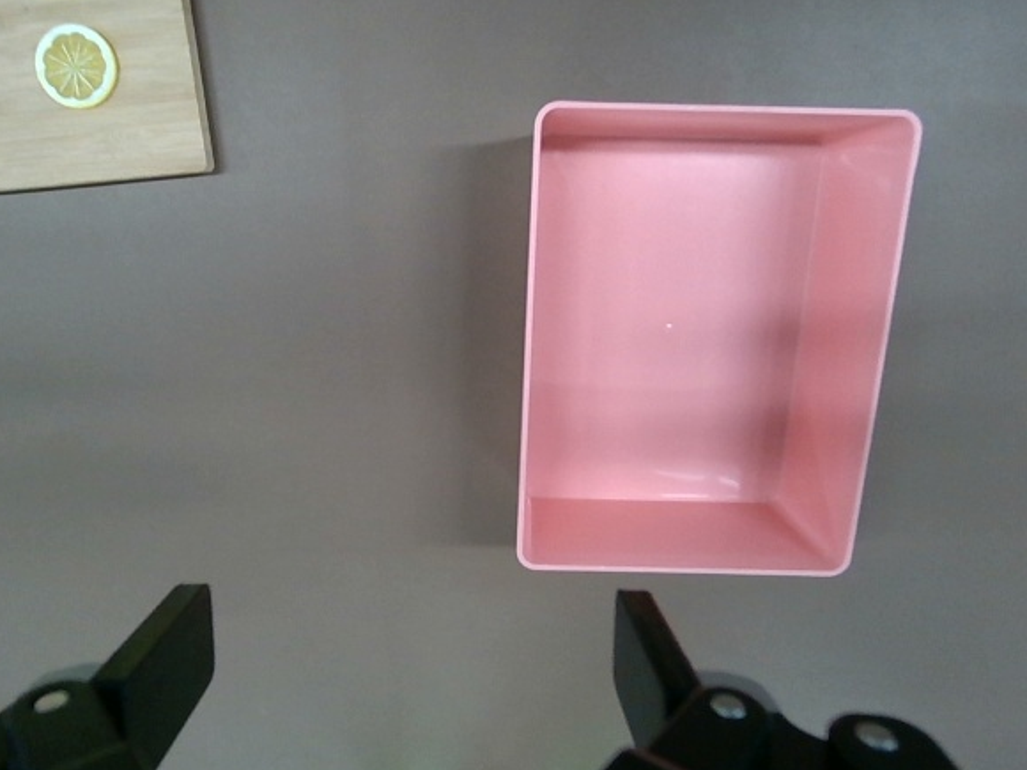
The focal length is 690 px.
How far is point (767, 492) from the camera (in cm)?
58.1
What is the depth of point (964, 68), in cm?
50.3
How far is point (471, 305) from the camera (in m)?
0.550
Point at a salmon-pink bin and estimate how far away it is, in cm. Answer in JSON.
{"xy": [718, 243], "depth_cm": 53.5}
